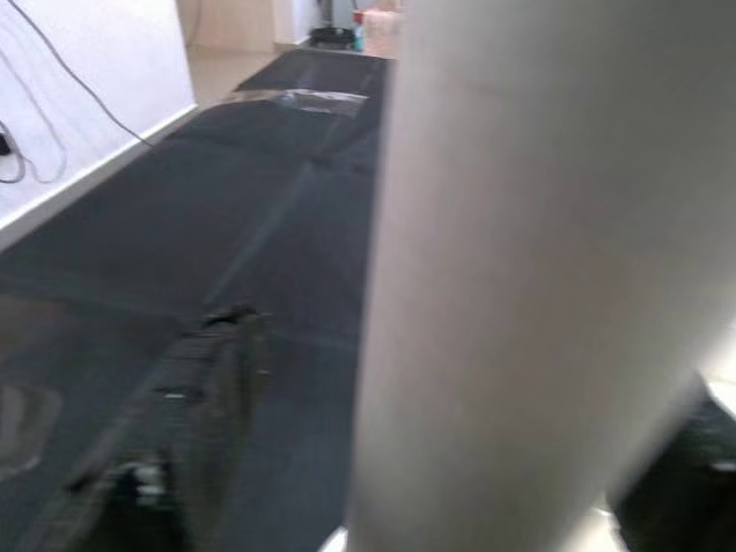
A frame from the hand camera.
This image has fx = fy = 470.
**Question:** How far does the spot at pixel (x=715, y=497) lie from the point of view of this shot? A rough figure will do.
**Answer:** It's 0.06 m away.

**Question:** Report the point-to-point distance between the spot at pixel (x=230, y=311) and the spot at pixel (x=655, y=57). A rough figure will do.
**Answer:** approx 0.08 m

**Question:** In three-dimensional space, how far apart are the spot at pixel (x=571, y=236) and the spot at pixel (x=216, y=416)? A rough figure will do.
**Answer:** Approximately 0.06 m.

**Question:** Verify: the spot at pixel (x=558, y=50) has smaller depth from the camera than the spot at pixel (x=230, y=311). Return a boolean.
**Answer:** True

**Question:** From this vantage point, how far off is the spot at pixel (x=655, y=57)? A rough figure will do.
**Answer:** Depth: 0.03 m.

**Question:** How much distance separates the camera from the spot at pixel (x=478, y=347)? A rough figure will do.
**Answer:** 0.04 m, roughly.

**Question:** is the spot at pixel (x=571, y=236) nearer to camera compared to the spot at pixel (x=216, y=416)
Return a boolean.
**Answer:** True

